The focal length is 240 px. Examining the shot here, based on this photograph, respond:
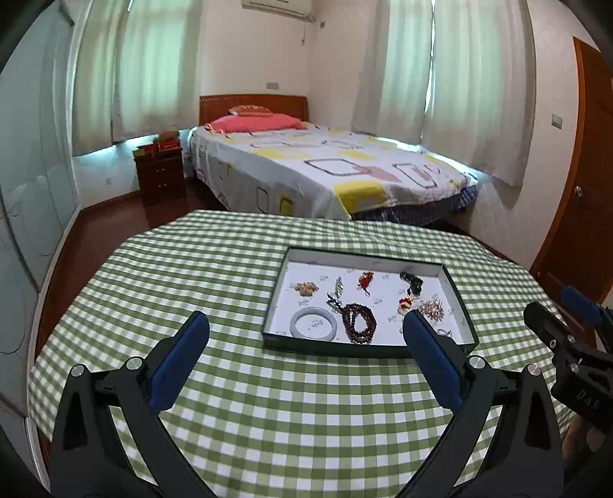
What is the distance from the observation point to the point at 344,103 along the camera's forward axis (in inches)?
85.10

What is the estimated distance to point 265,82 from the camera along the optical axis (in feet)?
7.15

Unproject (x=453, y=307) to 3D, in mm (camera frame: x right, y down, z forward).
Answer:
(268, 110, 365)

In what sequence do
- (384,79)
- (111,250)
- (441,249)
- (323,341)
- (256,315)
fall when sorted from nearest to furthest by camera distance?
(323,341)
(256,315)
(441,249)
(111,250)
(384,79)

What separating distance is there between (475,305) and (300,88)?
297.1 cm

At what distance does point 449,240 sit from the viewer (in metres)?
0.63

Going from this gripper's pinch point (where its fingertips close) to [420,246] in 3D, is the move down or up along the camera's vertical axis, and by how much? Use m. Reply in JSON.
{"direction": "up", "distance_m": 0.036}

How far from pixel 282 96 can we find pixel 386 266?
265.8 cm

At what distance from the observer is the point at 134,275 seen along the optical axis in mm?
385

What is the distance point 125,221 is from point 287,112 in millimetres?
2102

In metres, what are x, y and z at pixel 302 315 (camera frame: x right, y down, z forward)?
(-0.007, 0.104, 0.350)

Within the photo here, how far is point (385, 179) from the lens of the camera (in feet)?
2.64

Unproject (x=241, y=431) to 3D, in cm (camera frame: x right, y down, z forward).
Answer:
(-7.3, 20.5, 19.5)

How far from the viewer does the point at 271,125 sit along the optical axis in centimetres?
193.8

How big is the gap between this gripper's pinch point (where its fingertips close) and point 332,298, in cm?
26.0

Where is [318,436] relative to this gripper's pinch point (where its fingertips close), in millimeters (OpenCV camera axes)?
(13, 175, 68)

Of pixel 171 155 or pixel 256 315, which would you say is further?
pixel 171 155

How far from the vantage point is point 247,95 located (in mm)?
2107

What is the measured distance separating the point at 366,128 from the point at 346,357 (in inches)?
84.50

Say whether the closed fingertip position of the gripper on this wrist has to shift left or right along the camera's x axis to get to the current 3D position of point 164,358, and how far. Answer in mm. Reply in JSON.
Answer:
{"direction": "left", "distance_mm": 54}

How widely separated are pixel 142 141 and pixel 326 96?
6.667 feet

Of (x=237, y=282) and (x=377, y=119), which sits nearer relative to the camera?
(x=237, y=282)

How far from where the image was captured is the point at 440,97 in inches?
51.34

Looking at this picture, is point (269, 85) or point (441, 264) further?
point (269, 85)

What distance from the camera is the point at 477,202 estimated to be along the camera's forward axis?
142.2cm

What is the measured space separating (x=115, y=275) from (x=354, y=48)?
8.771 ft

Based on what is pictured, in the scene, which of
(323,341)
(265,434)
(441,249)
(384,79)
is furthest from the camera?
(384,79)
